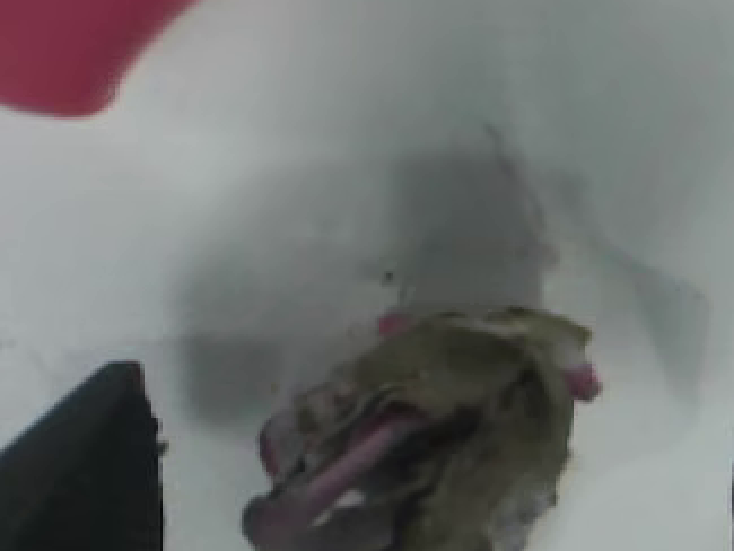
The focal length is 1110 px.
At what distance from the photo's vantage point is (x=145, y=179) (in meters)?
0.119

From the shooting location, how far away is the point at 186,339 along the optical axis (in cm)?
12.9

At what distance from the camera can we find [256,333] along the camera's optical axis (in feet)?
0.421

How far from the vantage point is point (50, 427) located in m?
0.105

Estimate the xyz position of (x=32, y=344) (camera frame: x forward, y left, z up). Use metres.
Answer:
(0.129, 0.037, -0.007)

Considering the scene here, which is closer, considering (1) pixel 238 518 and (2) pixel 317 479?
(2) pixel 317 479

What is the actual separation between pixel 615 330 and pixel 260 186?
4.4cm

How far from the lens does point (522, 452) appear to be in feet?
0.334

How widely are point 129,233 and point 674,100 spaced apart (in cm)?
6.0

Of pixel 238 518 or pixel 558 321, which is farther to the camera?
pixel 238 518

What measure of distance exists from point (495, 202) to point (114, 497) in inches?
1.90

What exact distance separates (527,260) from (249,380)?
3.5 centimetres

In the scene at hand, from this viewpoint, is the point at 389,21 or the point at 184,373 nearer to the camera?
the point at 389,21

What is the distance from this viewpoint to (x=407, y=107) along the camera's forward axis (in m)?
0.115

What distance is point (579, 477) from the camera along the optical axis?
0.454ft

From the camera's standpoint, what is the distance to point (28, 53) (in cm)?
8.2

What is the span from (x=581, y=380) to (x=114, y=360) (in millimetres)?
55

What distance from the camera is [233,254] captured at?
12.3 cm

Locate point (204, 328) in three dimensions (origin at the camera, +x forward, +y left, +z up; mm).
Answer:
(128, 18, -6)

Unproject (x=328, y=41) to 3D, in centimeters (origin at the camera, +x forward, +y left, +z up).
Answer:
(11.2, 0.4, 2.4)
